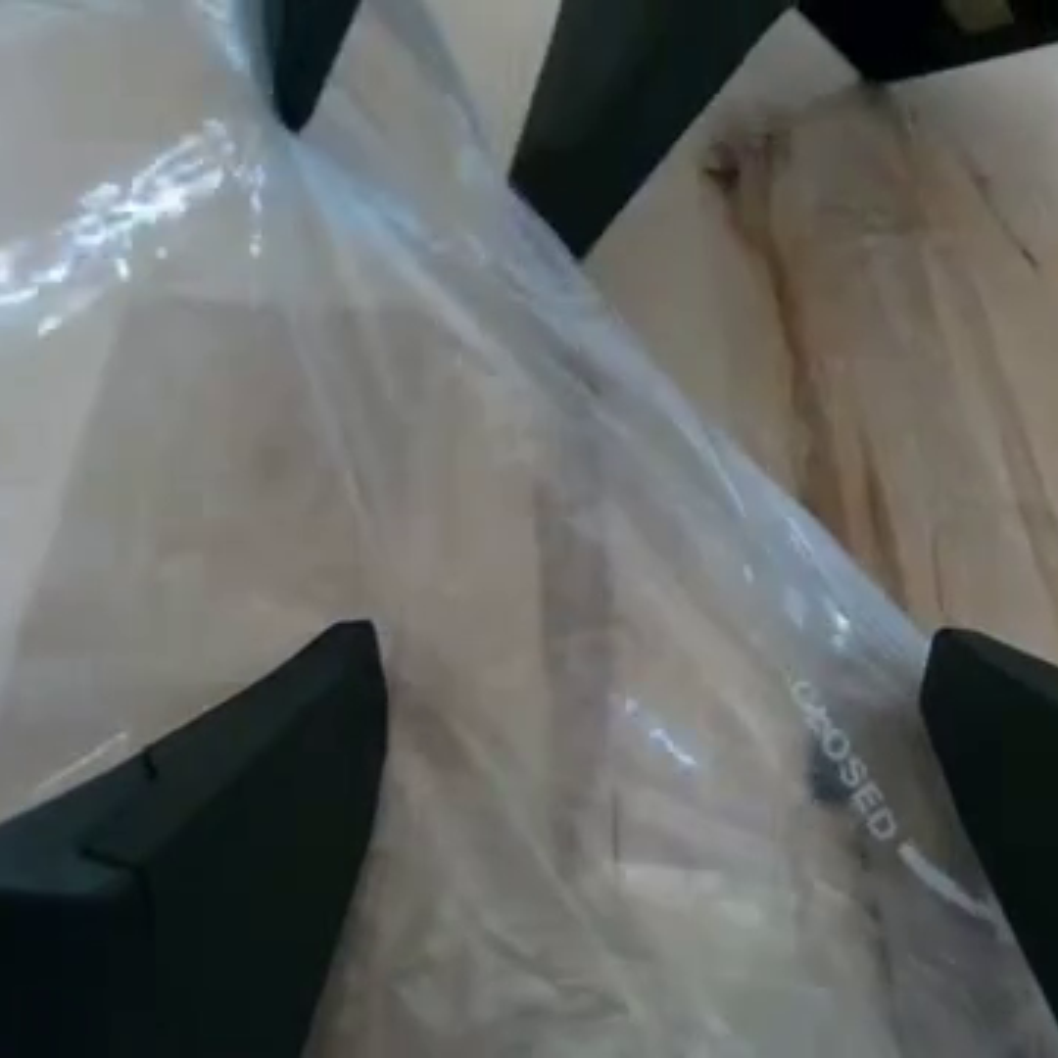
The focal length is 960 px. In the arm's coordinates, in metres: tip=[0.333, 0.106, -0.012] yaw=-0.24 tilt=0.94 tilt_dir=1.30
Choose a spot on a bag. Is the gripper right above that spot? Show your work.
Bag: pixel (83, 442)
Spot straight below the gripper: (666, 685)
Error right in the image ~ -0.073 m
Error up in the image ~ 0.029 m
Image right, in the arm's axes = (cos(yaw), sin(yaw)) = (cos(-0.24), sin(-0.24)) = (0.971, -0.238)
Image up, in the arm's axes = (-sin(yaw), cos(yaw)) = (0.238, 0.971)
Move = error right * image right + error up * image up = -0.073 * (0.971, -0.238) + 0.029 * (0.238, 0.971) = (-0.064, 0.046) m
Goal = tip + move = (0.333, 0.106) + (-0.064, 0.046) = (0.269, 0.152) m
Length of the move = sqrt((-0.064)**2 + 0.046**2) = 0.079 m
Lined up (within 0.02 m)? 0.079 >= 0.02, so no
